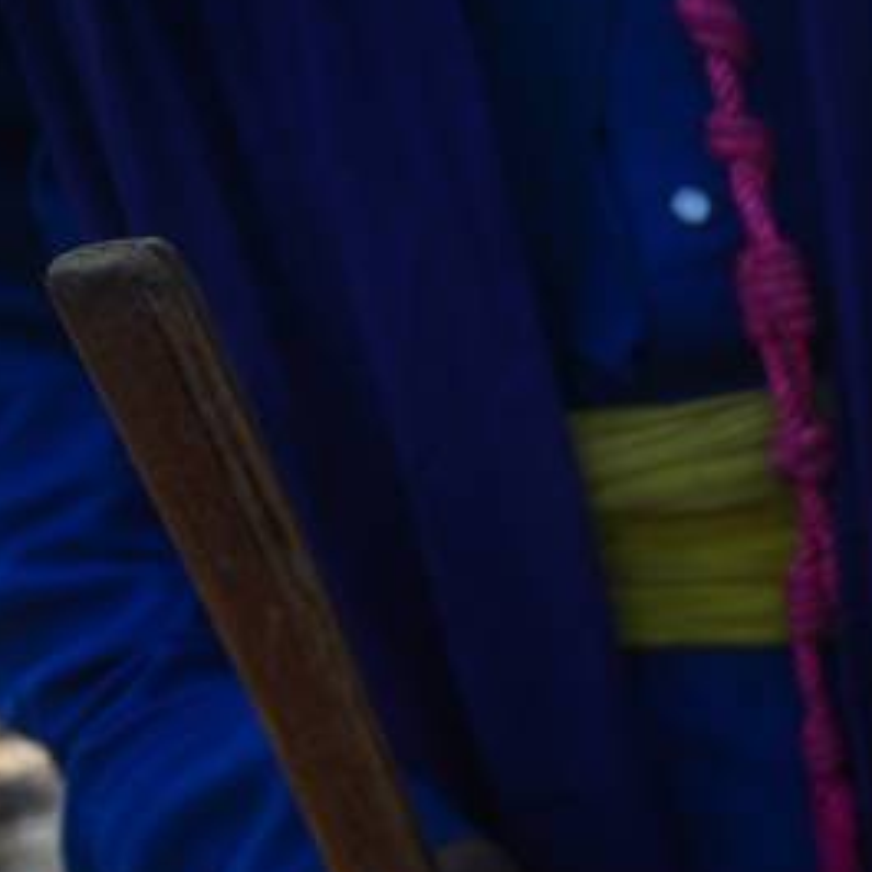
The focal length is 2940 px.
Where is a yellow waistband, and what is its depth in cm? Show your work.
Pixel: (689, 518)
Endpoints: (656, 406), (725, 643)
Apparent span = √((725 - 656)² + (643 - 406)²) = 247 px
True span ≈ 8.6 cm
Distance from the camera = focal length × true span / apparent span = 2940 × 8.6 / 247 = 102.4 cm
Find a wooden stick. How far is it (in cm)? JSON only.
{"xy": [251, 577], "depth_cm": 89.7}
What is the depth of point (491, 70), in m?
0.975
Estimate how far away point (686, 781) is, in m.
1.063
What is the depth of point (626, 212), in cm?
98.1
